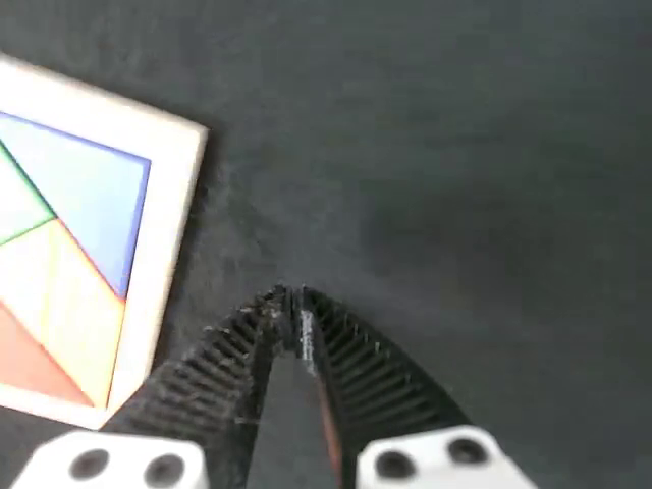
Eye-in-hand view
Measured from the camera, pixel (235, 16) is 137 millimetres away.
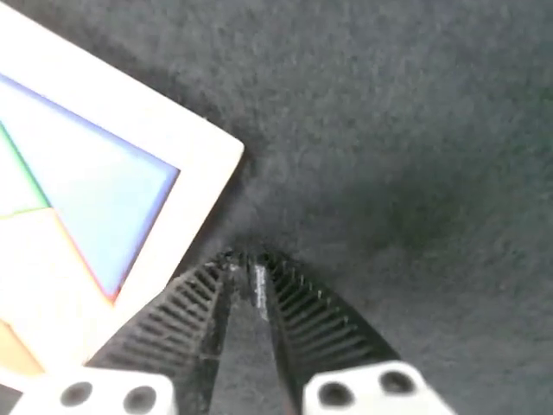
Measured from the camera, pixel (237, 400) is 164 millimetres away.
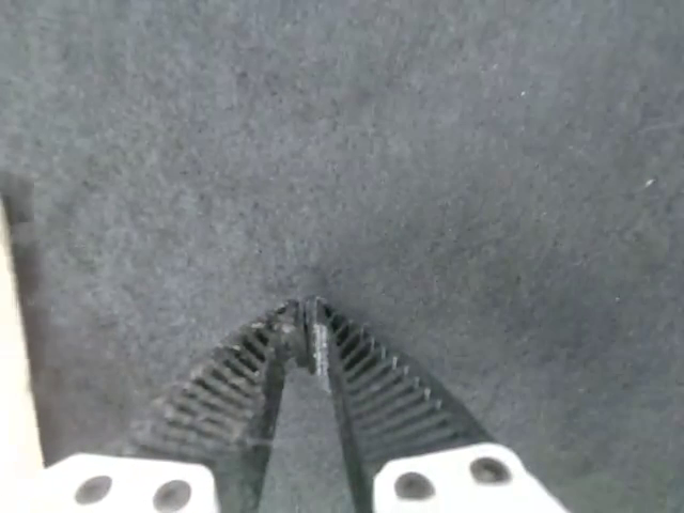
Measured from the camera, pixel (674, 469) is 152 millimetres away.
